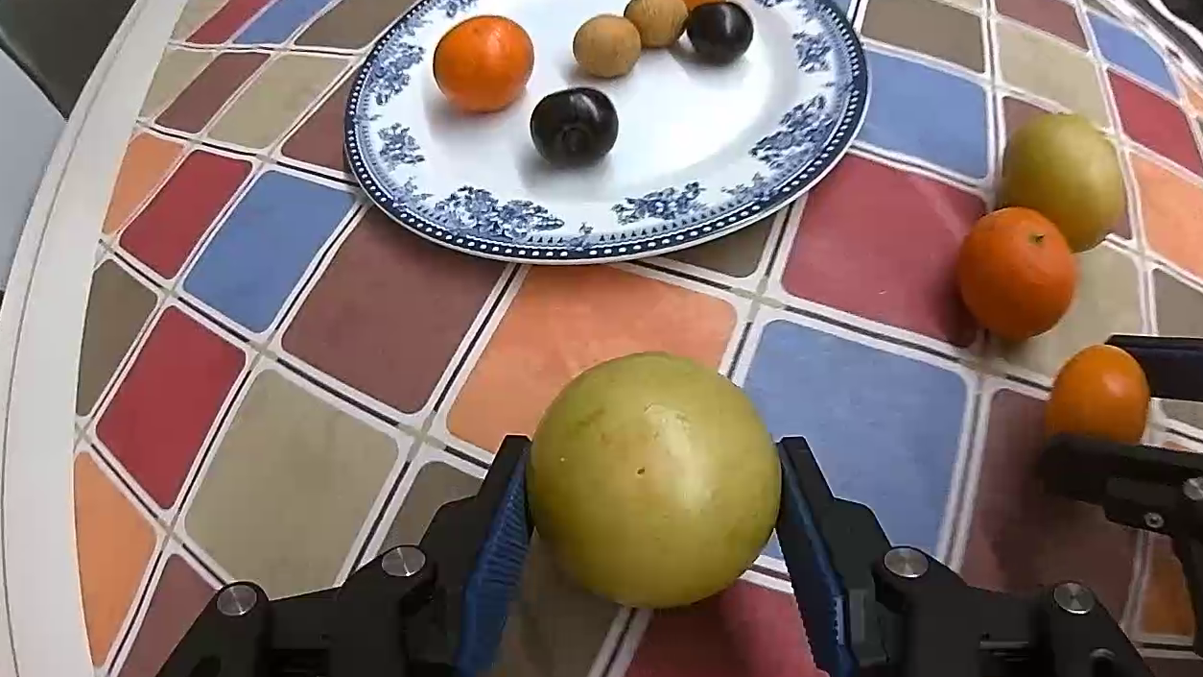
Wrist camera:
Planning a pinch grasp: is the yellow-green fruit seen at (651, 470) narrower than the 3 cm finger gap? nope
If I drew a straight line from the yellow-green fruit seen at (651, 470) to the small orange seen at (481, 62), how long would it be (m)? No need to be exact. That's roughly 0.17 m.
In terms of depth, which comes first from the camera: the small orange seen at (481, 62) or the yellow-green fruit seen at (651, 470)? The closer one is the yellow-green fruit.
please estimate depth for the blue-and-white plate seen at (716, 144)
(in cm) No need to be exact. The blue-and-white plate seen at (716, 144) sits about 21 cm away.
